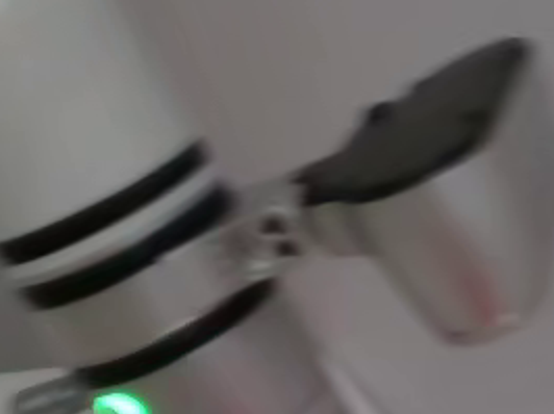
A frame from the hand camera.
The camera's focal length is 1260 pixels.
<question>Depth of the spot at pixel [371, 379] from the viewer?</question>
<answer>about 77.6 centimetres</answer>
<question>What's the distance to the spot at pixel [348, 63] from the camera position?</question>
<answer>about 70.3 centimetres</answer>
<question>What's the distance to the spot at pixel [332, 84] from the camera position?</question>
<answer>about 72.1 centimetres</answer>
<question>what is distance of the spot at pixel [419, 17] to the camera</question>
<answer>about 64.6 centimetres</answer>
